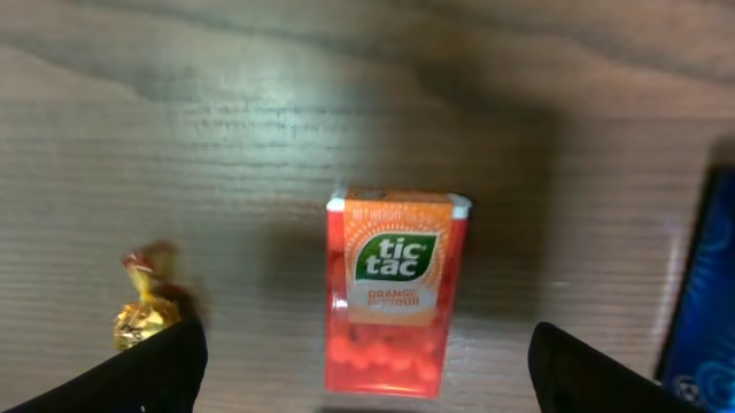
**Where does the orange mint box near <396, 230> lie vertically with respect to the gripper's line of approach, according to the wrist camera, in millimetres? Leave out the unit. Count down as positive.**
-23

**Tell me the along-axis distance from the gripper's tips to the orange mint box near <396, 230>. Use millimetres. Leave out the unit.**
21

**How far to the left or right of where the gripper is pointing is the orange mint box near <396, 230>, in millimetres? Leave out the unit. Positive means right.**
+9

